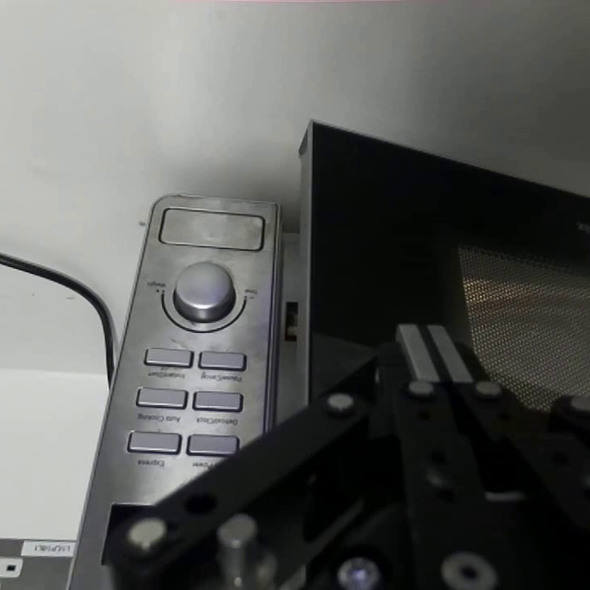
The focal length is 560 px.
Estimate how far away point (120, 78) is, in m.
0.290
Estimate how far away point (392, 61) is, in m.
0.282
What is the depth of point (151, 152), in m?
0.332
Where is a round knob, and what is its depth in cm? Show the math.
Pixel: (205, 292)
Edge pixels: (173, 292), (235, 292)
Size in pixels = 235 - 173 = 62 px
Physical size: about 3.2 cm
Depth = focal length * physical size / size in pixels = 560 * 3.2 / 62 = 28.9 cm
